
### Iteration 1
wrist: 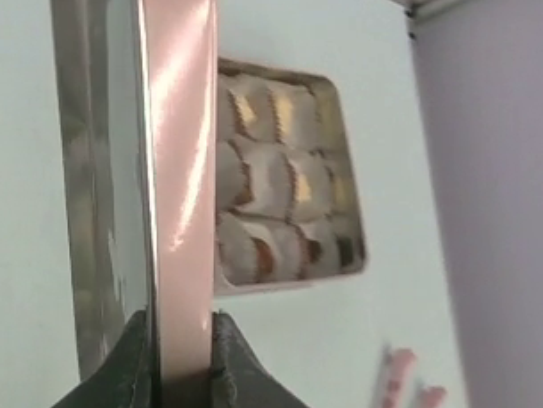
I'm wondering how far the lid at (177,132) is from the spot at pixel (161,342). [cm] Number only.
3.4
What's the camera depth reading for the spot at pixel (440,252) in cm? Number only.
83.2
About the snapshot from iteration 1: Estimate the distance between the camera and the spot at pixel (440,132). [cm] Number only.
93.0
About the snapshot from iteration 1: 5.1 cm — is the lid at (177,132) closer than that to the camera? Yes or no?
no

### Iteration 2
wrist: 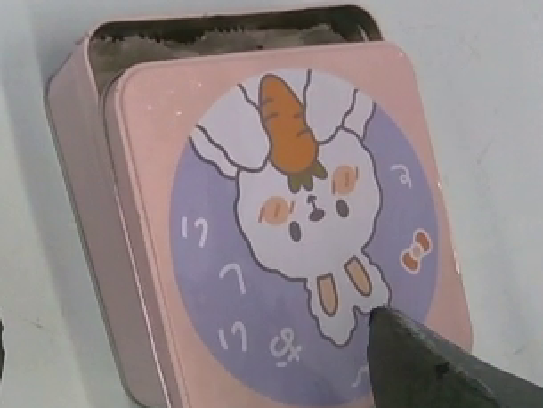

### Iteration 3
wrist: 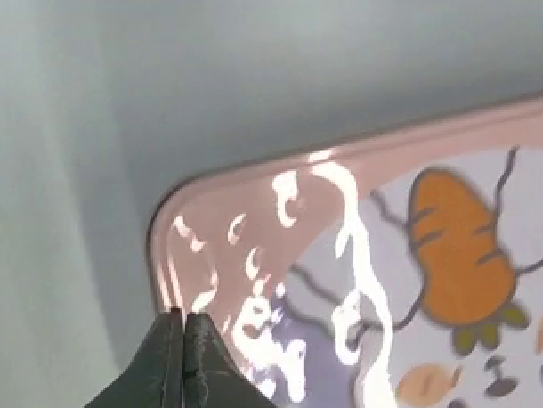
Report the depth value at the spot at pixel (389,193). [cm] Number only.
20.2
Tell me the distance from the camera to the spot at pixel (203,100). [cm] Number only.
25.6
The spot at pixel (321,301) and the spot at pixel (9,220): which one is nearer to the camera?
spot at pixel (321,301)
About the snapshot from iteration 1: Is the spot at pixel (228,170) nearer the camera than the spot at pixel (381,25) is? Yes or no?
yes
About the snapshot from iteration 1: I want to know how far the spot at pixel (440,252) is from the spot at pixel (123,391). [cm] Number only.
76.7
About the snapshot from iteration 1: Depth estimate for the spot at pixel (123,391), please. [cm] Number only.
9.6
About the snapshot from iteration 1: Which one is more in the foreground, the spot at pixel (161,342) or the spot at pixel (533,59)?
spot at pixel (161,342)
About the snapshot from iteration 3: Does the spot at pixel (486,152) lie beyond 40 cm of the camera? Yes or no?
no
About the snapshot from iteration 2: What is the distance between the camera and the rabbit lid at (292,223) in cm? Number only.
32.4
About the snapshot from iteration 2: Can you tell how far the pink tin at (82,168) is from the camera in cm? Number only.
31.5
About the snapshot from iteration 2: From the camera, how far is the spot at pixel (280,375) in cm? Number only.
30.4
